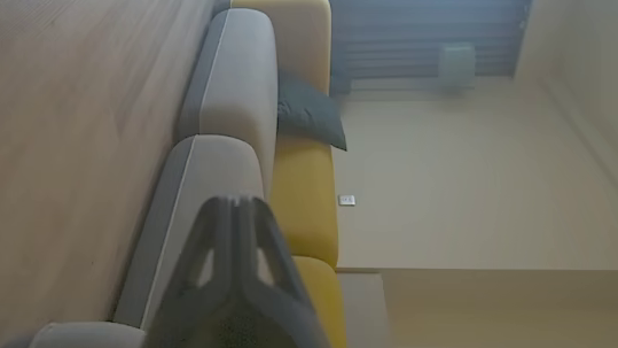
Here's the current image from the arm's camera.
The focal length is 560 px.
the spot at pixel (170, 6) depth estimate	2.0 m
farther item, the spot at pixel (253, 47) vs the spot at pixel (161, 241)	The spot at pixel (253, 47)
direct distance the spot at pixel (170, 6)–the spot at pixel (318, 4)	1.2 m
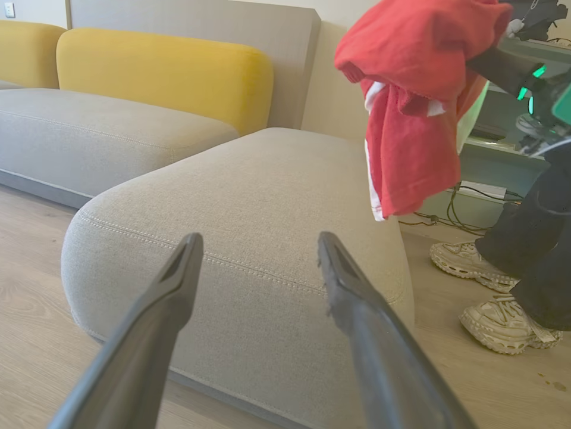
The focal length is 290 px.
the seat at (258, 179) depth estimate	0.6 m
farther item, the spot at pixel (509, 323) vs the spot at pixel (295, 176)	The spot at pixel (509, 323)
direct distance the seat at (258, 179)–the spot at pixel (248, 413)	0.5 m
